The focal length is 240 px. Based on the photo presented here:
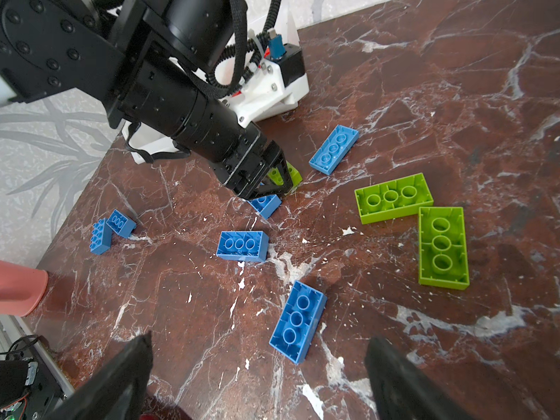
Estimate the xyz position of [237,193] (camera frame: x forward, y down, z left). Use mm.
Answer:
(260, -17, 49)

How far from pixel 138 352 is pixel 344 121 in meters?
0.344

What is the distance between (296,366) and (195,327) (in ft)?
0.457

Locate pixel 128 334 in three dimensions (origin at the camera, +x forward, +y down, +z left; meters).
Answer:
(0.330, 0.174, 0.227)

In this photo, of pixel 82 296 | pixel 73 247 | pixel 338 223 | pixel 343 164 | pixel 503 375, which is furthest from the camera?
pixel 73 247

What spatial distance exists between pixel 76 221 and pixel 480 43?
81.0 centimetres

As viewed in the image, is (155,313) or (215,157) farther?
(155,313)

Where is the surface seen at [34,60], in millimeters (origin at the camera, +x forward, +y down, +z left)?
(128, -85, 148)

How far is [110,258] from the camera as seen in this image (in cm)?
42.5

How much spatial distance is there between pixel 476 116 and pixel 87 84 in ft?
1.200

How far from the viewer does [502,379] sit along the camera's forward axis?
0.188 meters

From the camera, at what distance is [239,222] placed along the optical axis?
0.341 meters

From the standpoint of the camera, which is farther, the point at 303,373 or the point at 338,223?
the point at 338,223

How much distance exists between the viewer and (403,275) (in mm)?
238

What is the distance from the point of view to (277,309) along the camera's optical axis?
0.266 metres

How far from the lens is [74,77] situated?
14.3cm

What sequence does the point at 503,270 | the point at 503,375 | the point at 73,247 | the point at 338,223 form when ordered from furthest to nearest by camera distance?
the point at 73,247
the point at 338,223
the point at 503,270
the point at 503,375

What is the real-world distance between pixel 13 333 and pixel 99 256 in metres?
0.264

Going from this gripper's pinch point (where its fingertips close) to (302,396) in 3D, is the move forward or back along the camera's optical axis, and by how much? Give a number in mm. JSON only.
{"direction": "forward", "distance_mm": 130}

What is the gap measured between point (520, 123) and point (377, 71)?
0.177m

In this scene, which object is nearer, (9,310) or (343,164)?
(343,164)

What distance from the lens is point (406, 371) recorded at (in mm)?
75

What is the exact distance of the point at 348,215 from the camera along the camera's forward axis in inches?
11.21

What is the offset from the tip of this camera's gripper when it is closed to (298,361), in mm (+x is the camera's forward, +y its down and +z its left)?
(124, 78, -26)

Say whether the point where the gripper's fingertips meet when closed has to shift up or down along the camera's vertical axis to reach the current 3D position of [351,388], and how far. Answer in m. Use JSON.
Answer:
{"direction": "down", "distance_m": 0.095}

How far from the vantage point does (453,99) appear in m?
0.299

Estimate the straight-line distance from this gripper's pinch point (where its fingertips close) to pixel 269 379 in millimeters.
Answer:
182
